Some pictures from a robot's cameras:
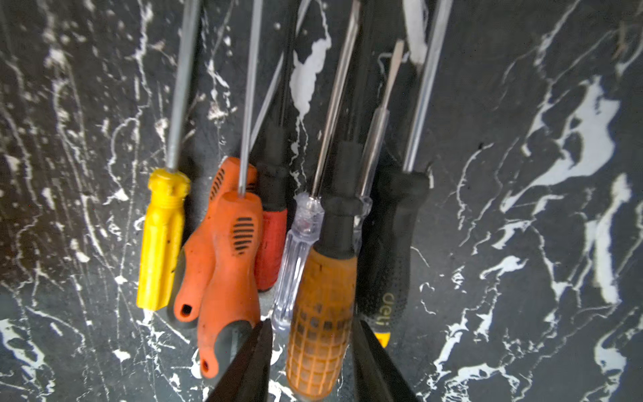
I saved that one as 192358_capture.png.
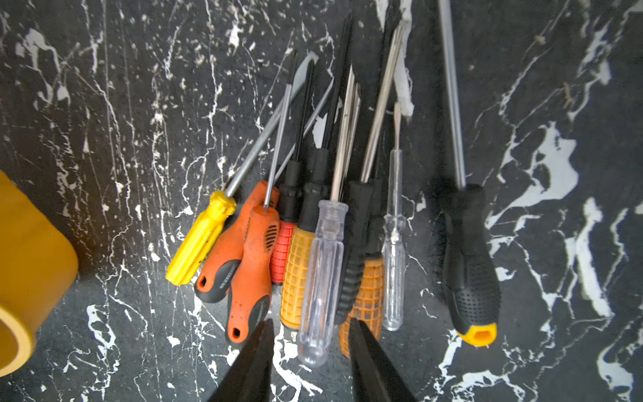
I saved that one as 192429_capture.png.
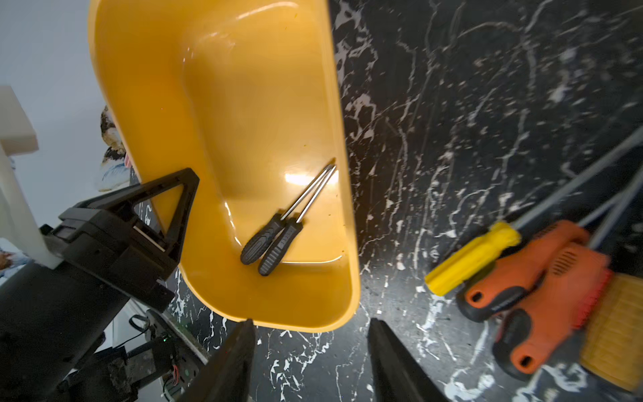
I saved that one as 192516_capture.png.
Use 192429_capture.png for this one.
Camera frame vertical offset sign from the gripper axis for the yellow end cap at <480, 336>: down
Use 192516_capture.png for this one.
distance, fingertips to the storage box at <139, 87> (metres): 0.209
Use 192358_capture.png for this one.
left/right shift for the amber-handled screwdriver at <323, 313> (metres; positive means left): -0.004
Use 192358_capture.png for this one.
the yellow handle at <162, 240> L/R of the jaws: left
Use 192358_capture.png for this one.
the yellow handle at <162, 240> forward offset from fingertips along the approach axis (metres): 0.023
